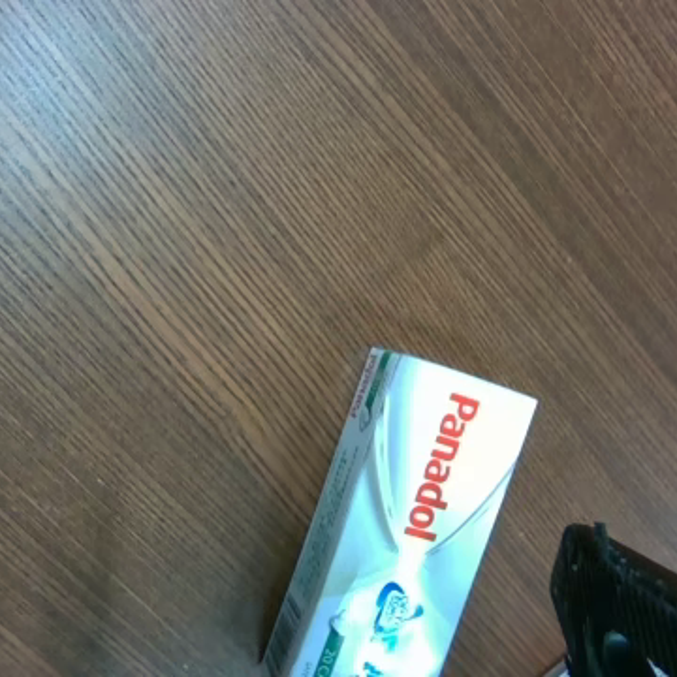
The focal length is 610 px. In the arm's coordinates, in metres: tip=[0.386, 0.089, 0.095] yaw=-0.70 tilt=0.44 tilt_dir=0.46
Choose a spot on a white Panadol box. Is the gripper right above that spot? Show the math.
White Panadol box: at (437, 422)
Going straight down, the gripper lands at: (202, 423)
Error right in the picture: about 0.071 m
Error up in the picture: about 0.002 m
Picture right, in the arm's axes = (cos(yaw), sin(yaw)) = (cos(-0.70), sin(-0.70)) = (0.765, -0.644)
Picture up, in the arm's axes = (-sin(yaw), cos(yaw)) = (0.644, 0.765)
Move = error right * picture right + error up * picture up = 0.071 * (0.765, -0.644) + 0.002 * (0.644, 0.765) = (0.056, -0.044) m
Goal = tip + move = (0.386, 0.089) + (0.056, -0.044) = (0.442, 0.045) m
Length of the move = sqrt(0.056^2 + (-0.044)^2) = 0.071 m
Lined up (within 0.02 m)? 0.071 >= 0.02, so no
